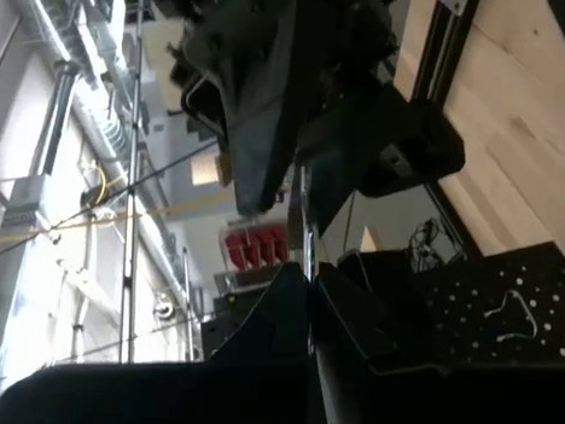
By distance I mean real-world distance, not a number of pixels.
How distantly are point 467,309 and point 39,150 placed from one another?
4143 millimetres

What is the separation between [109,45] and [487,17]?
15.704ft

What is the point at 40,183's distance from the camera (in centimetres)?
335.1

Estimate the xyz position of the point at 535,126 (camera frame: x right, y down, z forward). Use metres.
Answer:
(0.305, -0.104, 0.470)

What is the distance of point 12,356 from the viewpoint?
2.470 meters

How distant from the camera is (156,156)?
4795 mm

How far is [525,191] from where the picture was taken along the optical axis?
0.508m

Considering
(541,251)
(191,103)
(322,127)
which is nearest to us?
(322,127)

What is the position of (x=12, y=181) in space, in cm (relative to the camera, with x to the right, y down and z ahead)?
(-230.2, -25.7, 329.7)

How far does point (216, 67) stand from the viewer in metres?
0.154

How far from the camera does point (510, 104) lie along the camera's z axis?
50.7 centimetres

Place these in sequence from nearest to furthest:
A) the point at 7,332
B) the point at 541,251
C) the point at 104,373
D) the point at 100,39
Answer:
the point at 104,373 → the point at 541,251 → the point at 7,332 → the point at 100,39

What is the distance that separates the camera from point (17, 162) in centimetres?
339.5

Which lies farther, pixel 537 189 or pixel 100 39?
pixel 100 39

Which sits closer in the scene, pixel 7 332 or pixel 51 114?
pixel 7 332

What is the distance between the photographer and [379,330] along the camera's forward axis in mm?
66

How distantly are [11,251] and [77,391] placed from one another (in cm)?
342.4

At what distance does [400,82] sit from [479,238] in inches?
13.81

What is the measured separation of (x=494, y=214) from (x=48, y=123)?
428.6cm

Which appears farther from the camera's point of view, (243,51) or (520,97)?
(520,97)

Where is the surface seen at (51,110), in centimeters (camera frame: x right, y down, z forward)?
(-235.4, -103.2, 394.5)

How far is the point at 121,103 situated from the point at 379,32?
5010 mm

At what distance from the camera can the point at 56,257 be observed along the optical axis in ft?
10.880
